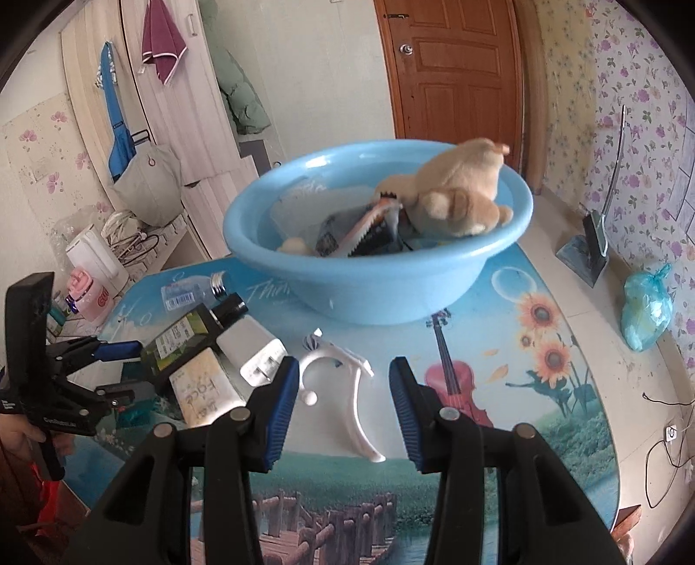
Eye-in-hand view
Prompt: Camera distance of the surface at (419, 390)? Roughly is fine.
Response: approximately 0.09 metres

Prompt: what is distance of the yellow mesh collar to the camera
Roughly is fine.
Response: not in the image

Prompt: Is the surface at (514, 129) more than 2 metres from where the picture was taken? Answer yes or no.
Response: no

Prompt: How far does the light blue basin at (374, 278) lie from the point of view of this shot? Roughly is fine.
Response: approximately 0.12 metres

